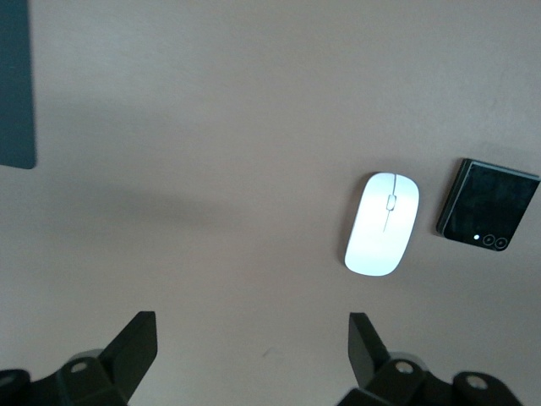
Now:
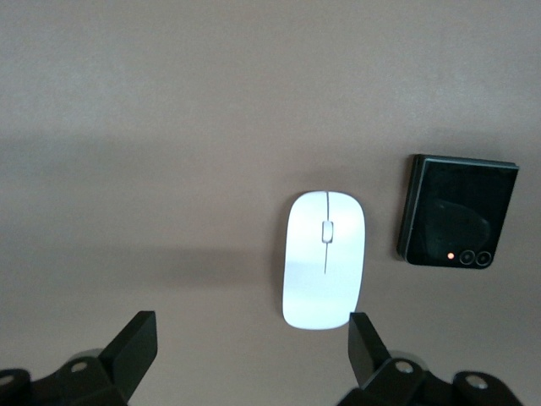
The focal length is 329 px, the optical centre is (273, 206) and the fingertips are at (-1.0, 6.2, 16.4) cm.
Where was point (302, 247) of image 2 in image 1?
[369, 210]
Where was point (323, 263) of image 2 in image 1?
[384, 224]
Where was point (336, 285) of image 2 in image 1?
[390, 242]
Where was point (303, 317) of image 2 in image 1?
[360, 264]
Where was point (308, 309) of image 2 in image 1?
[366, 257]
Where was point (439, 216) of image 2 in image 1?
[474, 206]
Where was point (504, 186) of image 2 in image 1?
[527, 192]
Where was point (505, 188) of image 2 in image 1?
[528, 193]
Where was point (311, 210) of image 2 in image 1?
[382, 185]
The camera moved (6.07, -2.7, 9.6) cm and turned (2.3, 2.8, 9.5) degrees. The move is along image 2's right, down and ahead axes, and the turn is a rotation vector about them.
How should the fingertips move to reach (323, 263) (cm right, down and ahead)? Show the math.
In image 1: (384, 224)
Lens distortion: small
Corrected for the turn = (384, 224) rotated by (-2.3, -2.8, -9.5) degrees = (369, 220)
Disparity in x = 369 - 323 = 46 px
Pixels from centre = 369 - 273 = 96 px
Depth = (focal length * move right - pixels from centre * move ahead) / disparity = (329 * 6.07 - 96 * 9.6) / 46 = (1997.03 - 921.6) / 46 = 1075.43 / 46 = 23.4 cm
Right of the camera = (x - centre x) * depth / focal length = (323 - 273) * 23.4 / 329 = 3.6 cm
Down from the camera = (y - centre y) * depth / focal length = (263 - 206) * 23.4 / 329 = 4.1 cm
From the fingertips = (right, down, depth) - fingertips = (3.6, 4.1, 23.4) - (-1.0, 6.2, 16.4) = (4.6, -2.1, 7.0) cm
Would closing now pinch that exact spot? no
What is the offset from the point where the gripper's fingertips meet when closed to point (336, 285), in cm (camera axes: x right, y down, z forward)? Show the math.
In image 1: (390, 242)
Lens distortion: small
Corrected for the turn = (390, 242) rotated by (-2.3, -2.8, -9.5) degrees = (378, 236)
Disparity in y = 236 - 285 = -49 px
Pixels from centre = 236 - 206 = 30 px
Depth = (focal length * move down - pixels from centre * move ahead) / disparity = (329 * (-2.7) - 30 * 9.6) / (-49) = (-888.3 - 288) / (-49) = -1176.3 / (-49) = 24.0 cm
Right of the camera = (x - centre x) * depth / focal length = (336 - 273) * 24.0 / 329 = 4.6 cm
Down from the camera = (y - centre y) * depth / focal length = (285 - 206) * 24.0 / 329 = 5.8 cm
From the fingertips = (right, down, depth) - fingertips = (4.6, 5.8, 24.0) - (-1.0, 6.2, 16.4) = (5.6, -0.4, 7.6) cm
Would closing now pinch that exact spot? no
